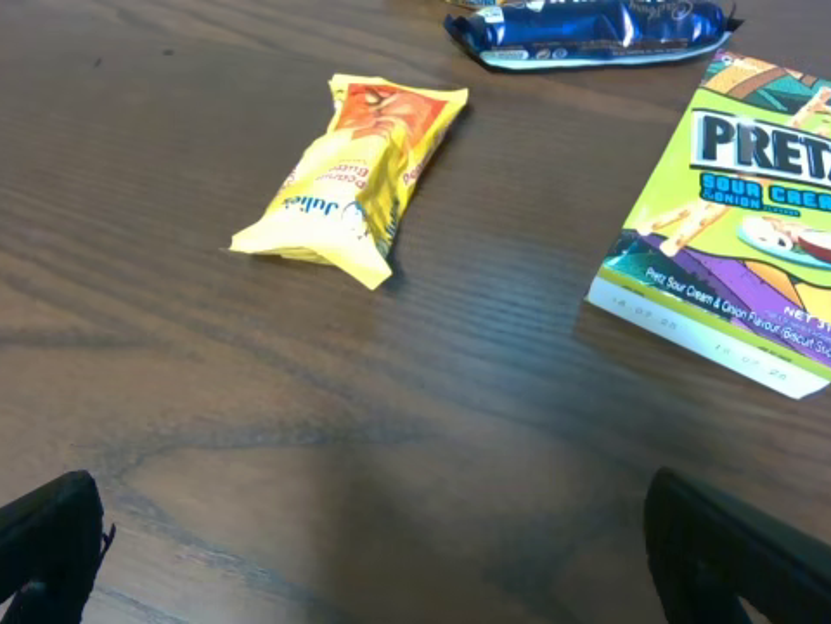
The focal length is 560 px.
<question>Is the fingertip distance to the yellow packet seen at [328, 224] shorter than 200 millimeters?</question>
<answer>yes</answer>
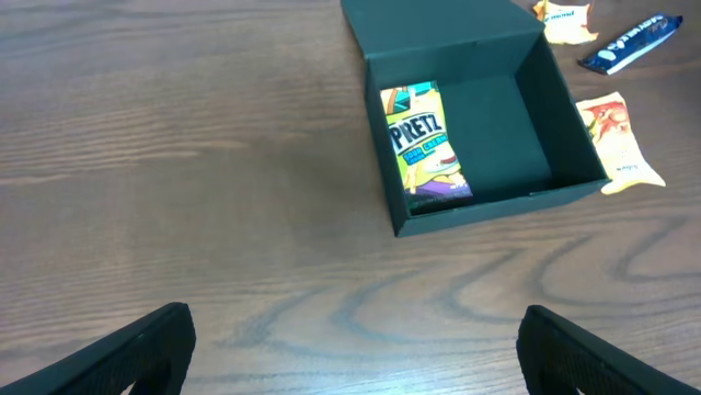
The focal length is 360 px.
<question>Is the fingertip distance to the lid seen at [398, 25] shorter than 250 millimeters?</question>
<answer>no</answer>
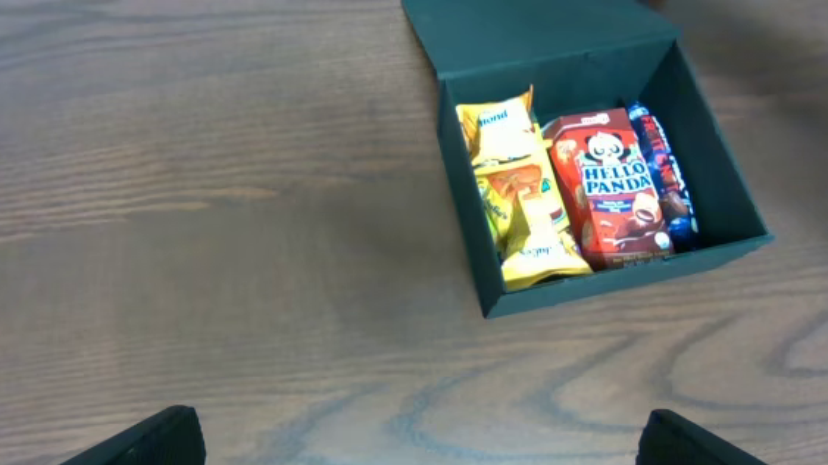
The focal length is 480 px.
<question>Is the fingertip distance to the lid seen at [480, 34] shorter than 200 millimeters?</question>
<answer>no</answer>
